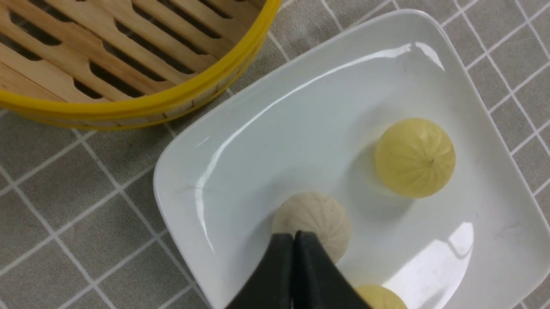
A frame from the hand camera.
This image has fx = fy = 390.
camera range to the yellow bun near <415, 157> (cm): 25.4
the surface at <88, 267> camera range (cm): 24.3
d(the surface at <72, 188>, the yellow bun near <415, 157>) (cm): 21.9
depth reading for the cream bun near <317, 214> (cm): 24.5
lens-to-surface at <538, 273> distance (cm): 31.1
